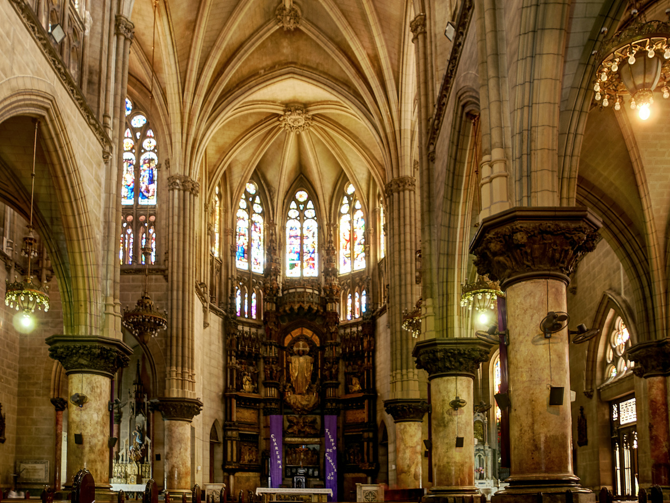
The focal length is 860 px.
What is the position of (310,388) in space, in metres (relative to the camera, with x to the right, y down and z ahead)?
(-1.04, 5.77, 36.55)

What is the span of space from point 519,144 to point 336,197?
28261mm

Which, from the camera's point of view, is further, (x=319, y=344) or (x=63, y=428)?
(x=319, y=344)

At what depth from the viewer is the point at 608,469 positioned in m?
21.9

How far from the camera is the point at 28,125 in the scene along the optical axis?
16.5 meters

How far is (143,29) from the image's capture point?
28774 mm

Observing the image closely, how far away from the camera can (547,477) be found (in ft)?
33.9

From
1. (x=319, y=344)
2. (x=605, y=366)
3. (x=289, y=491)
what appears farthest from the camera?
(x=319, y=344)

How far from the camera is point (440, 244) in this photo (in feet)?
60.6

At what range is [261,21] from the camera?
30234 mm

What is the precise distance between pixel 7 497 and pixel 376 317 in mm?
16513

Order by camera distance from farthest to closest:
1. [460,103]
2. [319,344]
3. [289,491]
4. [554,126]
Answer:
[319,344] → [289,491] → [460,103] → [554,126]

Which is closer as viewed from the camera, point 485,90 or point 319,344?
point 485,90

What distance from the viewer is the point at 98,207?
1890 centimetres

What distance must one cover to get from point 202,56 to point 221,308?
34.6 feet

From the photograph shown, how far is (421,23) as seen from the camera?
2160 cm

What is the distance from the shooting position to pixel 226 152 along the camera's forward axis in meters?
35.4

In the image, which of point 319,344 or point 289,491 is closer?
point 289,491

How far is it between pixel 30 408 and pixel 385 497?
10977 millimetres

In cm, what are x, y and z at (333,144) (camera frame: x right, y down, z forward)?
(-7, -463, 3717)

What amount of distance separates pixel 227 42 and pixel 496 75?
19034 millimetres

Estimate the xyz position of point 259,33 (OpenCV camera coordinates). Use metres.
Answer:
(-2.66, -7.69, 30.37)

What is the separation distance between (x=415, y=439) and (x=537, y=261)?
1716cm
